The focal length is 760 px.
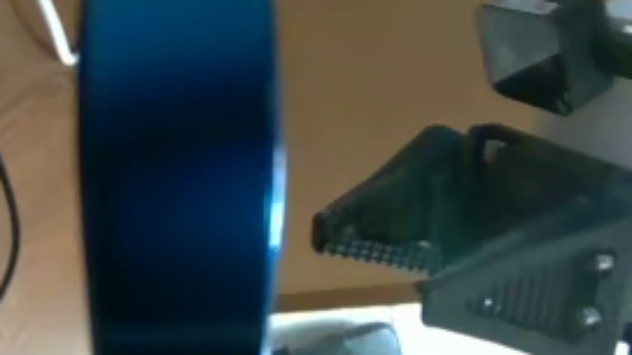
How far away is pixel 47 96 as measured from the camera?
1.589 ft

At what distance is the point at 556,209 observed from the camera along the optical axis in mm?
281

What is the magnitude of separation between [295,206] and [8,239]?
58.3 cm

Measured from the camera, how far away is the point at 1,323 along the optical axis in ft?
1.23

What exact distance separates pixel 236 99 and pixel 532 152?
0.29 metres

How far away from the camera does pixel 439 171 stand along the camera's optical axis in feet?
1.08

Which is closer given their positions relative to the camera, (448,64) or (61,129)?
(61,129)

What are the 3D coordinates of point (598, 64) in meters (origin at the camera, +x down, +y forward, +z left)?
(-0.040, 0.291, -0.099)

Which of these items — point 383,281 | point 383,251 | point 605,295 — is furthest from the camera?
point 383,281

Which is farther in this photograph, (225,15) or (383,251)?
(383,251)

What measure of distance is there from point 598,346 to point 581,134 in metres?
0.08

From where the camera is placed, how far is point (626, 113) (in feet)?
0.98

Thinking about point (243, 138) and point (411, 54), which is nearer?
point (243, 138)

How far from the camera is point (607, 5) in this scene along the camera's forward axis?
0.959ft

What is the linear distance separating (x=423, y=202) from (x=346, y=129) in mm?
597

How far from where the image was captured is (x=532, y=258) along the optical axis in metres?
0.27

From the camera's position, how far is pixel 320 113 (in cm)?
91.8

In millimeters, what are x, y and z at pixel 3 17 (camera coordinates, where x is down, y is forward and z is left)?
(-98, 437, 190)

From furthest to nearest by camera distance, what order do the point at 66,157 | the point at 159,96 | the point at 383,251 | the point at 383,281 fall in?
the point at 383,281 → the point at 66,157 → the point at 383,251 → the point at 159,96

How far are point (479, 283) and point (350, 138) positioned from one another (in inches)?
26.17

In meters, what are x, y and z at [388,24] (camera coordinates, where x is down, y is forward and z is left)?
(-0.173, 0.882, -0.077)

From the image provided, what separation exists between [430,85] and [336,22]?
0.423ft

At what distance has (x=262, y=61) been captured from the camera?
0.05m
